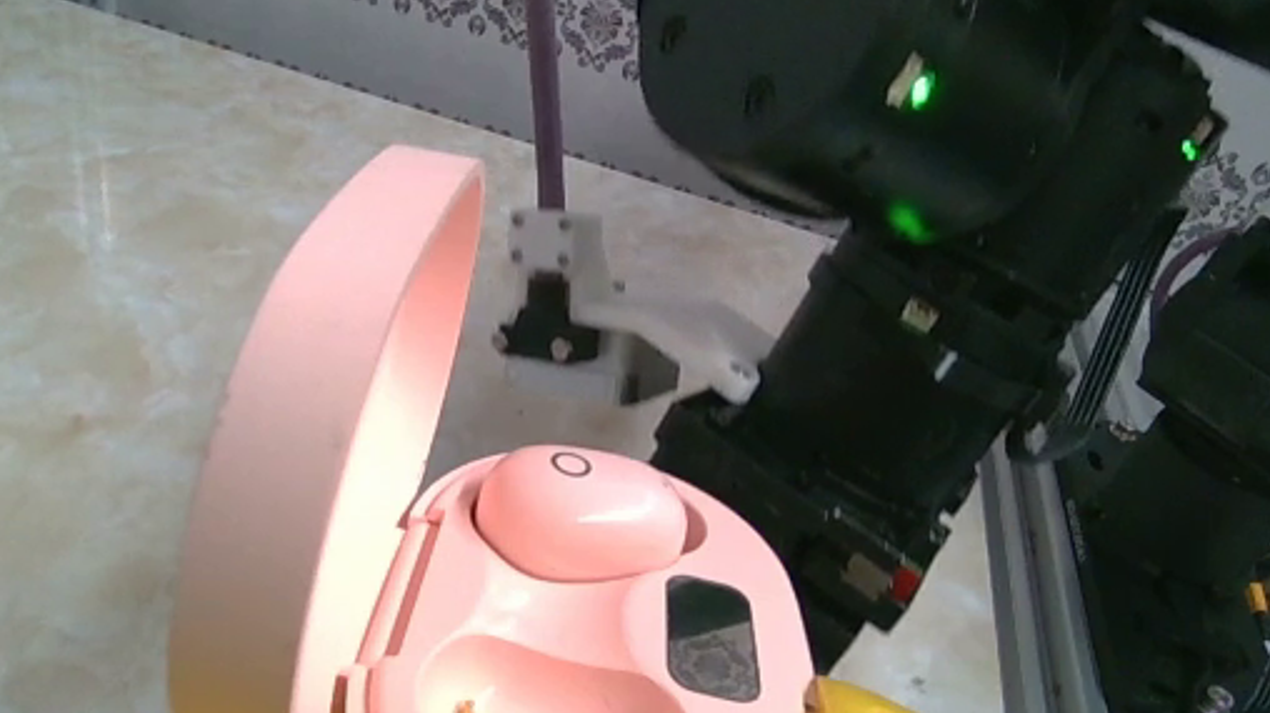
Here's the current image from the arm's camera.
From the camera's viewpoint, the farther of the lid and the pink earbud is the pink earbud.
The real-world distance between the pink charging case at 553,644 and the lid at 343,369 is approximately 3.3 centimetres.
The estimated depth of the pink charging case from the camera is 8.5 centimetres.
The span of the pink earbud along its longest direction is 2.1 centimetres.
